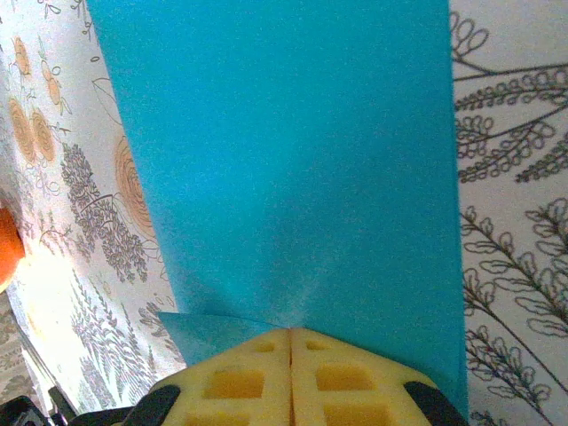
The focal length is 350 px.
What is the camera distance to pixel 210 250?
10.7 cm

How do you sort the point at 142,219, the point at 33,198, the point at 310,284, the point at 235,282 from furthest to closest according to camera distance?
1. the point at 33,198
2. the point at 142,219
3. the point at 235,282
4. the point at 310,284

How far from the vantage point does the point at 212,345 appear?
12.2cm

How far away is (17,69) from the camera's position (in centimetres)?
18.6

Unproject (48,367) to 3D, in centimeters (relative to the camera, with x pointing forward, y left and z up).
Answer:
(46.1, 32.1, -20.9)

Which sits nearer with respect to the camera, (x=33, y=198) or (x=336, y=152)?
(x=336, y=152)

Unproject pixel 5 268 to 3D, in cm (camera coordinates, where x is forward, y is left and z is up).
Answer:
(31.1, 25.5, -5.1)

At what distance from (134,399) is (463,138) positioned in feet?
0.806

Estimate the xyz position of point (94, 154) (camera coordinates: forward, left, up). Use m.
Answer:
(0.149, 0.083, 0.025)

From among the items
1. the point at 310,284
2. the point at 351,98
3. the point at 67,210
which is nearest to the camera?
the point at 351,98

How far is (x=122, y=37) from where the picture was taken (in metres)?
0.106

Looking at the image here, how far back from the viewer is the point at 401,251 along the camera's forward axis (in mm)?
65

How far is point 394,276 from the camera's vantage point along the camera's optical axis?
67mm

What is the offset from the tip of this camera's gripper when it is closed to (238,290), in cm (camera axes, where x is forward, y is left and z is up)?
(1.0, 1.6, 1.2)

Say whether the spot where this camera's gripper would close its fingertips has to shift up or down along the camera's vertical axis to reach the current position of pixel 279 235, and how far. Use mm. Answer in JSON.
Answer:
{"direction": "up", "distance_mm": 30}

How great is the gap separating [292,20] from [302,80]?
1.1 centimetres

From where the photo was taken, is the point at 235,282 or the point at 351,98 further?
the point at 235,282

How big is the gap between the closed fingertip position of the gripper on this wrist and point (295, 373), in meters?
0.027

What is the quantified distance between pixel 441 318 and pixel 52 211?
0.238 m

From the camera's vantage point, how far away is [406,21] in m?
0.053

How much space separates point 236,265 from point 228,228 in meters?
0.011

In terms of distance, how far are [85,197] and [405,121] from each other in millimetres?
166

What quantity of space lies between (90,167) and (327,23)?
135 mm

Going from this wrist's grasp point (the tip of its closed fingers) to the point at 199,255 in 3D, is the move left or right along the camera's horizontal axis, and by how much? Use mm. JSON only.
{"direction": "left", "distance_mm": 29}

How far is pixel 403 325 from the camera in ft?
0.227

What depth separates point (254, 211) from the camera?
0.291 ft

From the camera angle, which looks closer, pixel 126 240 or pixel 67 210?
pixel 126 240
